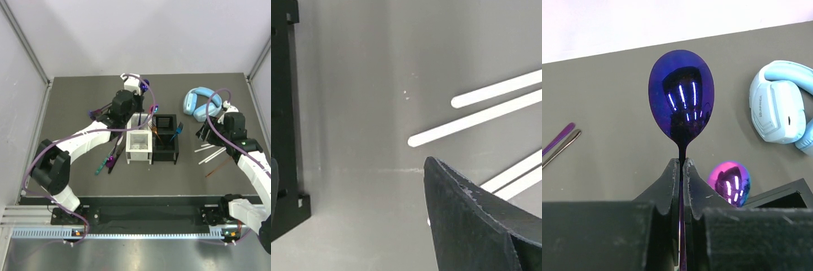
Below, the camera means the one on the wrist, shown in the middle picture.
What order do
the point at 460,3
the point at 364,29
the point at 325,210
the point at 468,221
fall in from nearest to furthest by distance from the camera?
the point at 468,221
the point at 460,3
the point at 364,29
the point at 325,210

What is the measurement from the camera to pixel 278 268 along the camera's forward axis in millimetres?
330

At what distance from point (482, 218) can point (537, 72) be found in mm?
188

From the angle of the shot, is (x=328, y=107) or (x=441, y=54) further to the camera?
(x=328, y=107)

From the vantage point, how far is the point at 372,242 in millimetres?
301

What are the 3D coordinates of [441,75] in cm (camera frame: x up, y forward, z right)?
(4.4, 27.0, 2.5)

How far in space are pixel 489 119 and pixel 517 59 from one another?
4.6 cm

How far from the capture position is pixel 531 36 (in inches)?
9.91

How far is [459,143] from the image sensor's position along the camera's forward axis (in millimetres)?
273

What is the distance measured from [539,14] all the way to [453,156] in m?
0.114

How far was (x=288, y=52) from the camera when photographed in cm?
27.9

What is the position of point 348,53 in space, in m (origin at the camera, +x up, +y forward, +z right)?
(0.066, 0.287, -0.047)

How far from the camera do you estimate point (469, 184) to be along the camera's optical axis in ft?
0.381

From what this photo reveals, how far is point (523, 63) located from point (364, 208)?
0.164 meters

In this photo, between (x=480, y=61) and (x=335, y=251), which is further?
(x=335, y=251)

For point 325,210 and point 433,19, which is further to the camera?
point 325,210

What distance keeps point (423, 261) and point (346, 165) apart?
9.6 centimetres

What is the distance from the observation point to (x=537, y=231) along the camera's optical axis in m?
0.081

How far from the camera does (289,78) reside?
0.281 meters

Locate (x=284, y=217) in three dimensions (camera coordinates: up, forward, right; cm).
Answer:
(-6.3, 27.2, -9.4)

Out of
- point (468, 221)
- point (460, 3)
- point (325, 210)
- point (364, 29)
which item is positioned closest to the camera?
point (468, 221)

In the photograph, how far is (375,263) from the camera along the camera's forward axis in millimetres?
303

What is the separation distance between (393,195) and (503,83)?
0.119 meters
